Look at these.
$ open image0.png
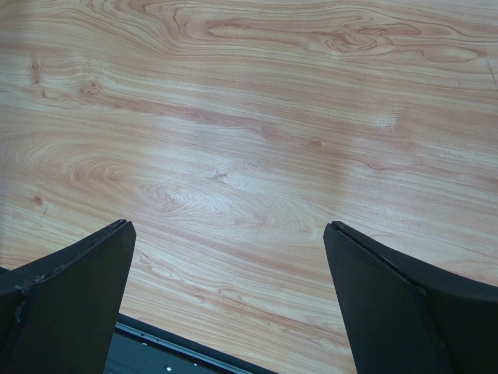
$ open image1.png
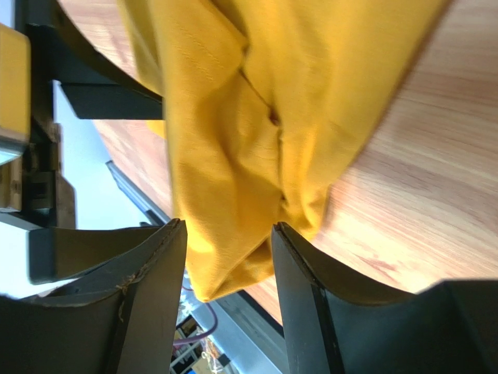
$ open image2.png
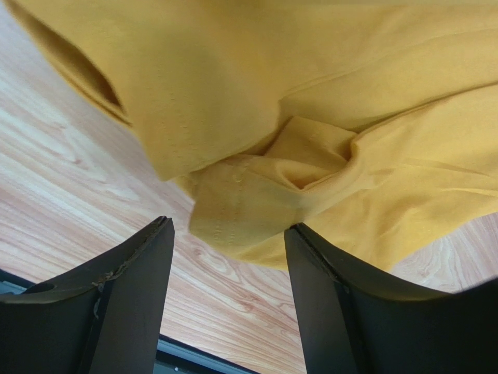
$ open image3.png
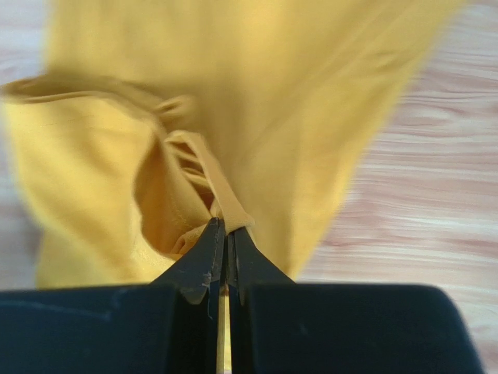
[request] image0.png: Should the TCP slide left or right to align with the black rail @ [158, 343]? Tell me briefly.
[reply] left
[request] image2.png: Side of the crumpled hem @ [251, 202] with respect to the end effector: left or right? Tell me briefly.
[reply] From what I can see, right.
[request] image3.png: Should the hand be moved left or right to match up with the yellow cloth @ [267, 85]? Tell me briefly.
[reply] It's right for the yellow cloth @ [267, 85].
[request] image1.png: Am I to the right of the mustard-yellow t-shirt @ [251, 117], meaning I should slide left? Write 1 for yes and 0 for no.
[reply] 0
